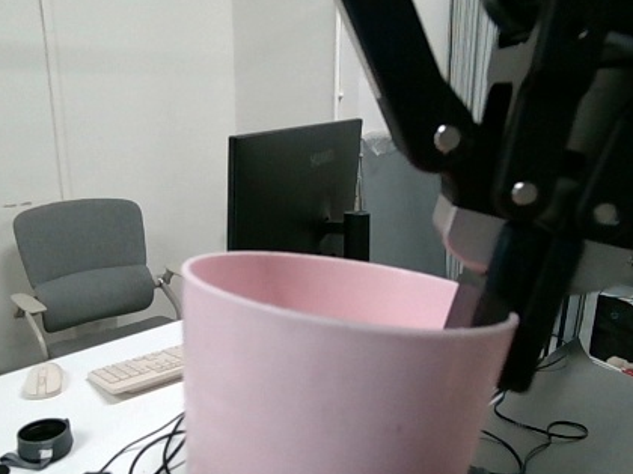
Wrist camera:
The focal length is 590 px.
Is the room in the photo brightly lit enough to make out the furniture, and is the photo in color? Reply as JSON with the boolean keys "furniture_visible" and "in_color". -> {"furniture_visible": true, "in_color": true}
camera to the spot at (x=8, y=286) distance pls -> 6.9 feet
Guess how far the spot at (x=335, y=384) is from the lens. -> 0.3 feet
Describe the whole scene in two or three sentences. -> A black gripper holds a pink, cup-shaped container in the foreground of an office-like room. Behind it is a white desk with a keyboard, a mouse, cables and a small dark round object, along with a black monitor seen from the back. A grey office chair stands near the pale wall on the left.
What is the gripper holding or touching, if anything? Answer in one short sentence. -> The gripper is holding a pink cup-shaped container by its rim.
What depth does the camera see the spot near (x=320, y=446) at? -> 0.3 feet
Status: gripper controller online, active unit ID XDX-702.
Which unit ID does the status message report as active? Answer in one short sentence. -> The active unit ID is XDX-702.
